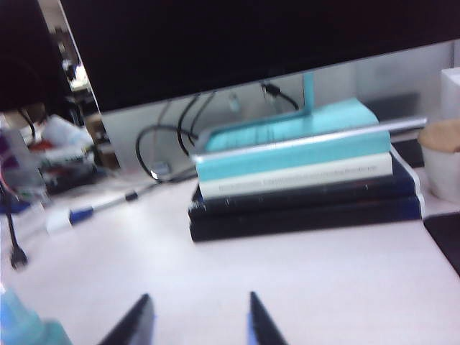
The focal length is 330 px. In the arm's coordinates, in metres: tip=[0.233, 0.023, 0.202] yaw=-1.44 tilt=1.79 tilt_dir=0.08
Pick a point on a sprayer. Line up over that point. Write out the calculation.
Sprayer: at (21, 323)
Where the gripper would land: below the picture
Offset right in the picture ~ -0.169 m
Offset up in the picture ~ 0.105 m
Picture right, in the arm's axes = (cos(yaw), sin(yaw)) = (cos(-1.44), sin(-1.44)) = (0.130, -0.991)
Picture up, in the arm's axes = (-sin(yaw), cos(yaw)) = (0.991, 0.130)
Move = offset right * picture right + offset up * picture up = -0.169 * (0.130, -0.991) + 0.105 * (0.991, 0.130) = (0.082, 0.181) m
Goal = tip + move = (0.233, 0.023) + (0.082, 0.181) = (0.315, 0.204) m
Distance to move = sqrt(0.082**2 + 0.181**2) = 0.199 m
Lined up already (within 0.02 m)? 0.199 >= 0.02, so no
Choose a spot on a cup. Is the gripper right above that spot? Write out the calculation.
Cup: at (443, 162)
Where the gripper would land: below the picture
Offset right in the picture ~ 0.230 m
Offset up in the picture ~ 0.292 m
Picture right, in the arm's axes = (cos(yaw), sin(yaw)) = (cos(-1.44), sin(-1.44)) = (0.130, -0.991)
Picture up, in the arm's axes = (-sin(yaw), cos(yaw)) = (0.991, 0.130)
Move = offset right * picture right + offset up * picture up = 0.230 * (0.130, -0.991) + 0.292 * (0.991, 0.130) = (0.319, -0.190) m
Goal = tip + move = (0.233, 0.023) + (0.319, -0.190) = (0.552, -0.167) m
Distance to move = sqrt(0.319**2 + (-0.190)**2) = 0.371 m
Lined up (within 0.02 m)? 0.371 >= 0.02, so no
